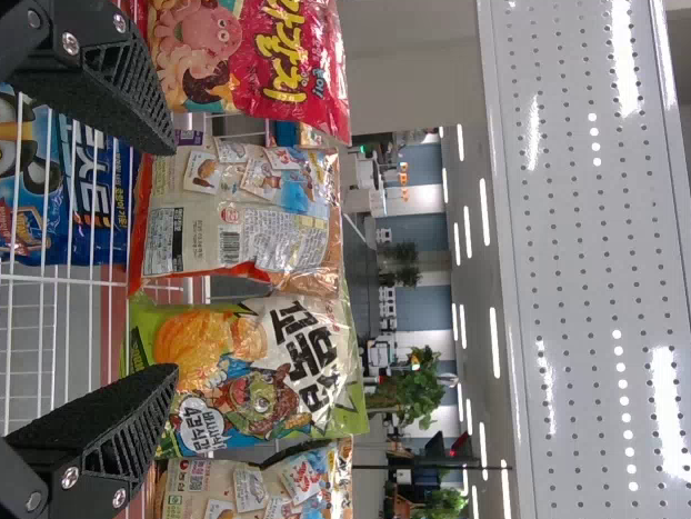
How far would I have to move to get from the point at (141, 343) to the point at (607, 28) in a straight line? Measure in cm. 56.2 centimetres.
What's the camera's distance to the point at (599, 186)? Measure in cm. 44.0 centimetres.
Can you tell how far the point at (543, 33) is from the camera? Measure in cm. 46.2 centimetres.
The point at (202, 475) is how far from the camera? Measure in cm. 38.9 centimetres.
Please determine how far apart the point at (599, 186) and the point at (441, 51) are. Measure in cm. 135.9 centimetres.
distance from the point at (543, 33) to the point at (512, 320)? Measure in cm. 30.8 centimetres.
